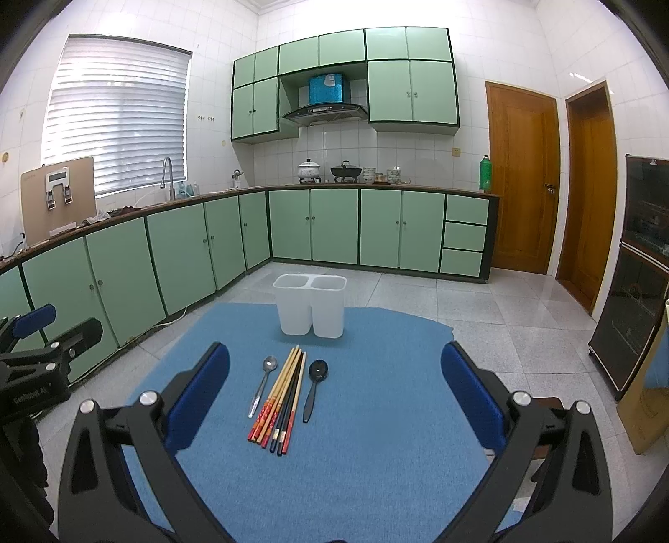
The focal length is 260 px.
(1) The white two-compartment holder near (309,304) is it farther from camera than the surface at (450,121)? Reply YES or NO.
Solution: NO
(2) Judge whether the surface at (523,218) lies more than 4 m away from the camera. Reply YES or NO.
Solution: NO
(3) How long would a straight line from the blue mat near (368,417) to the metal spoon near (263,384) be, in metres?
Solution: 0.19 m
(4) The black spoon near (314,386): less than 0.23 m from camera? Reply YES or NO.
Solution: NO
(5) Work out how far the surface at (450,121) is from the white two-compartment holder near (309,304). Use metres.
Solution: 1.98 m
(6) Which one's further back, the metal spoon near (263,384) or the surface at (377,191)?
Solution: the surface at (377,191)
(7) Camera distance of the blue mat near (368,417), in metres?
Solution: 0.35 m
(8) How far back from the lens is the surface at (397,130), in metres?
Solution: 2.13 m
